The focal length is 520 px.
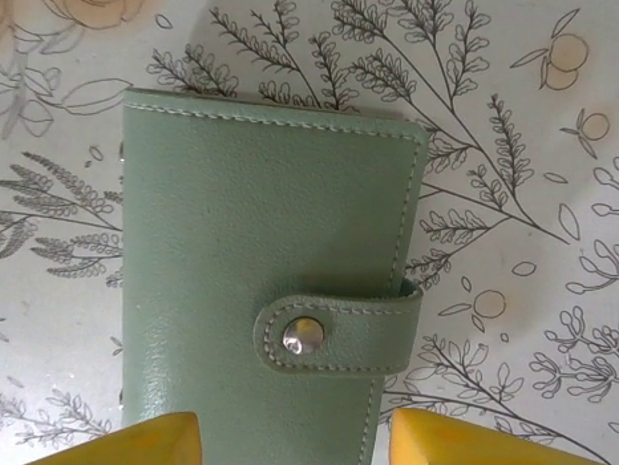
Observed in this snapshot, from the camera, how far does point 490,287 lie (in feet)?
0.492

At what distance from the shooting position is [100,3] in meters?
0.132

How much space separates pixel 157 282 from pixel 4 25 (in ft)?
0.265

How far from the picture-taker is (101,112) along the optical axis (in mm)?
140

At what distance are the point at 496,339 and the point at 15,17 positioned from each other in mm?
161

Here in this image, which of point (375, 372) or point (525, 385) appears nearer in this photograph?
point (375, 372)

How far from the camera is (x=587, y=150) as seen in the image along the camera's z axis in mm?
138

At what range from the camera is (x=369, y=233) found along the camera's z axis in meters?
0.126

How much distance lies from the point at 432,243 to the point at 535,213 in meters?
0.029

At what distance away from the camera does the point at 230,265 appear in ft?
0.410

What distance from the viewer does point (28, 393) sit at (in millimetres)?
166

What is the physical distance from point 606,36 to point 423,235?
67 mm

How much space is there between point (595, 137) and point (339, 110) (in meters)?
0.067

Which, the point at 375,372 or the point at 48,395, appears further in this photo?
the point at 48,395

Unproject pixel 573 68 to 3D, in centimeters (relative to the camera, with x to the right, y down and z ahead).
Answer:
(6.6, -4.1, 13.3)

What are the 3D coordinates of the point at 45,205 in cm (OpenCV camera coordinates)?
(-7.7, -0.8, 14.8)

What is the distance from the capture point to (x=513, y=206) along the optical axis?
0.143 metres

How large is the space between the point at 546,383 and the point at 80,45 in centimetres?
16.5

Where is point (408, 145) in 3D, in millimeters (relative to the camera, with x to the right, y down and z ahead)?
(23, -20, 123)

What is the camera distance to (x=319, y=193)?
12.2 cm
